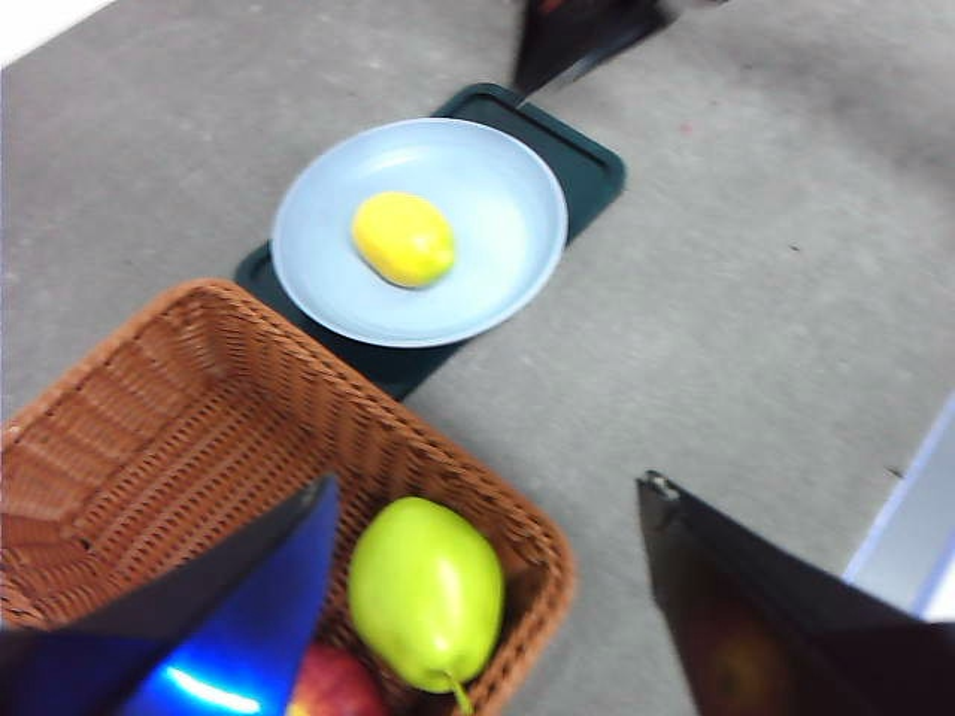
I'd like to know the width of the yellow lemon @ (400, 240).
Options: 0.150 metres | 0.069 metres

0.069 metres

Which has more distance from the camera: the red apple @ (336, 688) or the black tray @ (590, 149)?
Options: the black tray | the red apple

the black tray

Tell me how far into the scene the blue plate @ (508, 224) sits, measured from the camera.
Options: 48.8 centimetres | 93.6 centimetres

48.8 centimetres

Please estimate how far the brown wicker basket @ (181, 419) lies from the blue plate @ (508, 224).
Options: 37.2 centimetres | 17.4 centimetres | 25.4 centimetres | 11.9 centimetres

25.4 centimetres

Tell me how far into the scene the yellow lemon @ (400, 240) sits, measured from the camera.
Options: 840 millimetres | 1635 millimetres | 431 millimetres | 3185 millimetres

431 millimetres

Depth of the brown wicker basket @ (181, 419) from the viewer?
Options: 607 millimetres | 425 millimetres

425 millimetres

